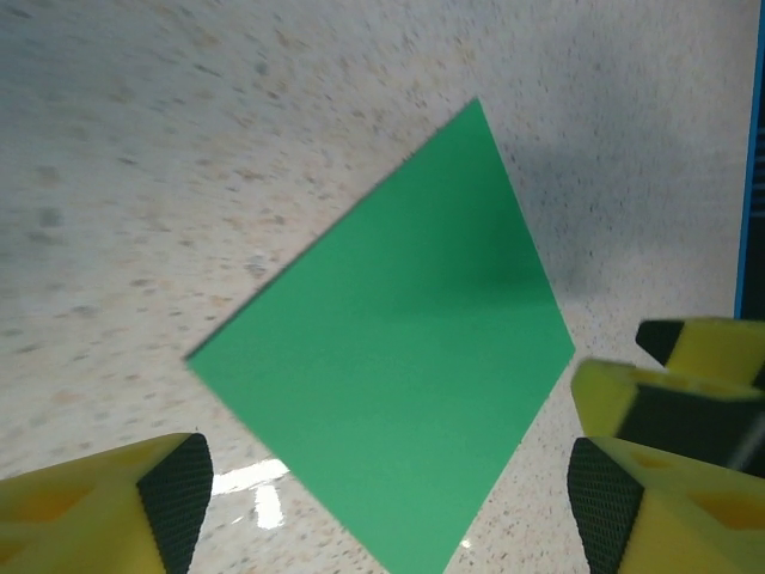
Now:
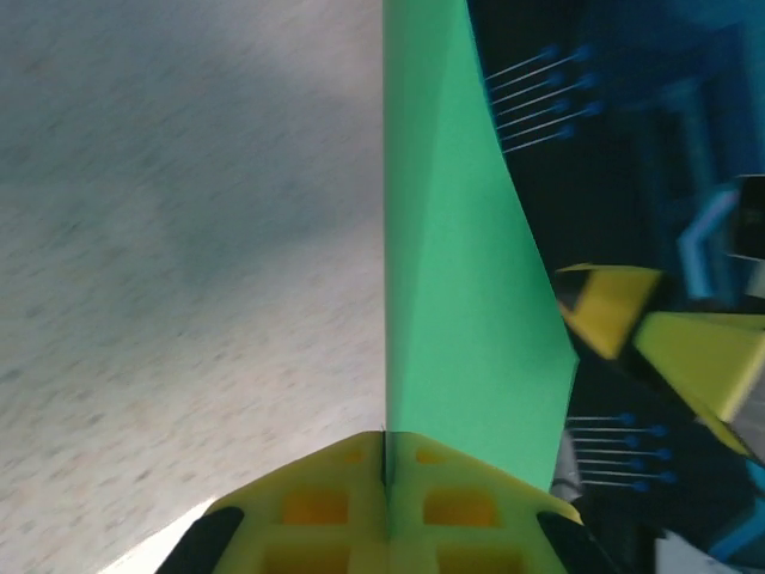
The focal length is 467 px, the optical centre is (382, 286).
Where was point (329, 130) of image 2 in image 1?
[631, 159]
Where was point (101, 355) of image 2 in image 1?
[443, 325]
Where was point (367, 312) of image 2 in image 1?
[613, 347]
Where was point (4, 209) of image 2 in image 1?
[423, 179]
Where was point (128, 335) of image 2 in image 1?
[463, 313]
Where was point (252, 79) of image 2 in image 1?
[593, 97]
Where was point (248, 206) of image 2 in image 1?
[561, 218]
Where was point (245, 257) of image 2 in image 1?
[548, 266]
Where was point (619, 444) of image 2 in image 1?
out of view
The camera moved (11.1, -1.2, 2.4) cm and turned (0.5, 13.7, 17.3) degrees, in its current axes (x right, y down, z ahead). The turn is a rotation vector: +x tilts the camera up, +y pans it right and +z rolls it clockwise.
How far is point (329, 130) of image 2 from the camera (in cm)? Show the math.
In image 1: (631, 159)
Lens distortion: small
Without the rotation = (631, 159) rotated by (-0.5, -13.7, -17.3) degrees = (460, 127)
Parallax in x = 460 - 329 = 131 px
Pixels from centre = 460 - 382 = 78 px
Depth = (focal length * move right - pixels from centre * move ahead) / parallax = (467 * 11.1 - 78 * 2.4) / 131 = (5183.7 - 187.2) / 131 = 4996.5 / 131 = 38.1 cm
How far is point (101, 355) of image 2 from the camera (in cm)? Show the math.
In image 1: (443, 325)
Lens distortion: small
Without the rotation = (443, 325) rotated by (-0.5, -13.7, -17.3) degrees = (342, 326)
Parallax in x = 342 - 101 = 241 px
Pixels from centre = 342 - 382 = -40 px
Depth = (focal length * move right - pixels from centre * move ahead) / parallax = (467 * 11.1 - (-40) * 2.4) / 241 = (5183.7 - (-96)) / 241 = 5279.7 / 241 = 21.9 cm
